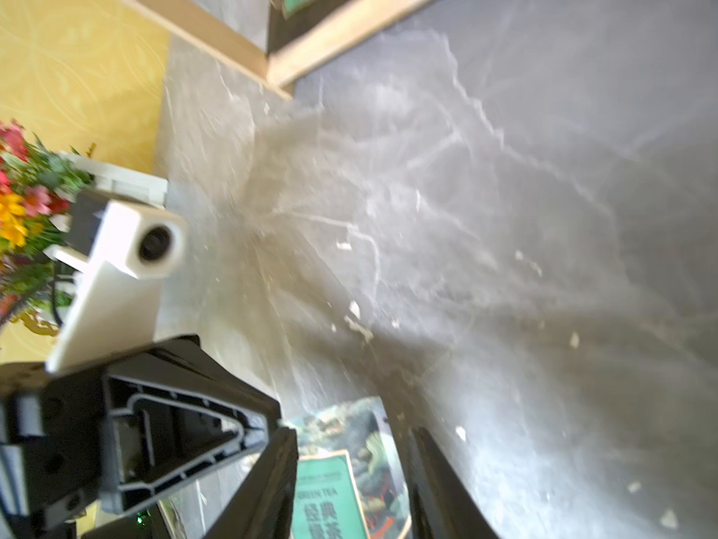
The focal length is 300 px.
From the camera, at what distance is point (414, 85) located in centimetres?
17.1

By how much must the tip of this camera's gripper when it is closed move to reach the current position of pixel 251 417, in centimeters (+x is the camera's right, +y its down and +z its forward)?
(-4.6, 1.2, 4.2)

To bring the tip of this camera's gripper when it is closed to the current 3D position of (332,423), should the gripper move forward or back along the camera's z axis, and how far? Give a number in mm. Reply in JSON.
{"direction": "forward", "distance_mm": 38}

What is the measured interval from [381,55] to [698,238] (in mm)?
172

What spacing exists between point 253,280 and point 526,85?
0.749 ft

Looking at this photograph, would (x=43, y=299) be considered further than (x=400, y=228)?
Yes

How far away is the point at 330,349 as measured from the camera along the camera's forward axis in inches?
7.74

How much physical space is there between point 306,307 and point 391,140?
117 millimetres

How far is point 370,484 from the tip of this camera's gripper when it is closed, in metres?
0.050

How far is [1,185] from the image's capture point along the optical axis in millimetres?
314

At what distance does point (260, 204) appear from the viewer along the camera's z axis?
268mm

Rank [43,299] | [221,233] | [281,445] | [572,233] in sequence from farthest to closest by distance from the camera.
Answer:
[43,299]
[221,233]
[572,233]
[281,445]

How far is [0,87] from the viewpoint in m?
0.410

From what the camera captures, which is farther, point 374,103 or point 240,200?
point 240,200

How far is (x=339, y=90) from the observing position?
8.32 inches

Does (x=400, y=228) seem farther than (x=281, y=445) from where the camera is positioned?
Yes

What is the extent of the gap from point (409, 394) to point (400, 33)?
7.50 inches

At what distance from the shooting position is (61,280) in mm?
356

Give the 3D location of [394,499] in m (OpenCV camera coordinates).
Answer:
(0.015, 0.092, 0.130)

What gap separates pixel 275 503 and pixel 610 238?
0.134 m

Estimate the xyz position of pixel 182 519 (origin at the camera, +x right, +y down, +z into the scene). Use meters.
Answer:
(-0.196, 0.258, 0.325)

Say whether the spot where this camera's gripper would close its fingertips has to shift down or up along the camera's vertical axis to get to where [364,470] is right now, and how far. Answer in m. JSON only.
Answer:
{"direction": "down", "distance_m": 0.029}

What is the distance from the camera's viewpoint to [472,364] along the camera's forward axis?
0.138 metres

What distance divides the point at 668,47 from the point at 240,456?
220 millimetres

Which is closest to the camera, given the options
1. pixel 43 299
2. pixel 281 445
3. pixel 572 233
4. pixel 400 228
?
pixel 281 445

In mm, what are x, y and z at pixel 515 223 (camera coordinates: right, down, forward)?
(66, -18, 131)

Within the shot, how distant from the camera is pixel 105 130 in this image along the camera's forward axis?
503 millimetres
